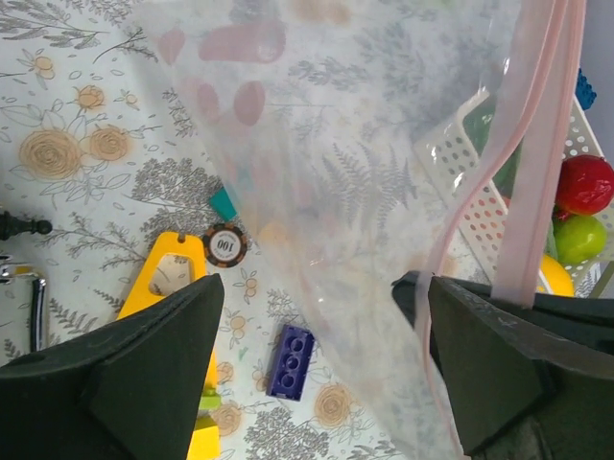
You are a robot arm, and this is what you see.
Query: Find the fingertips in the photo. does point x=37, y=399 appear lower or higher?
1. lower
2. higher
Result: 1.
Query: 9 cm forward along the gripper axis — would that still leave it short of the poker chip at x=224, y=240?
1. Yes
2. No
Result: 1.
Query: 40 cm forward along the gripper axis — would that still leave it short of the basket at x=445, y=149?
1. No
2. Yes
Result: 1.
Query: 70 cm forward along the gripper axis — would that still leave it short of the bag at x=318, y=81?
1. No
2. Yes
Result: 1.
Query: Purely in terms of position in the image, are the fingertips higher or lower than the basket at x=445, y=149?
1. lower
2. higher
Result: 1.
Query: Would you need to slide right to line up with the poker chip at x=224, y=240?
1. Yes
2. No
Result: 2.
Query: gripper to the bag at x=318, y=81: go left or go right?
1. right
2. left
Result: 2.
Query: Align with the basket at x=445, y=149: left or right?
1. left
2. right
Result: 2.
